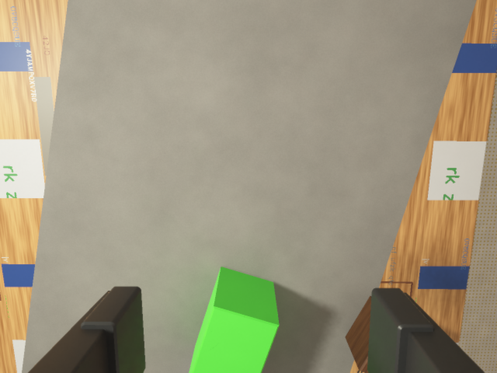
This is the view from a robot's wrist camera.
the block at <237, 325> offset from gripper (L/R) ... Left 11 mm
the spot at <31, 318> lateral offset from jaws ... Left 177 mm
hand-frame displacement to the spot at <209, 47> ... Left 32 mm; up 108 mm; forward 162 mm
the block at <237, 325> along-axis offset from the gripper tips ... 110 mm
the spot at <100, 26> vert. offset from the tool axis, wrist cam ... Up 121 mm
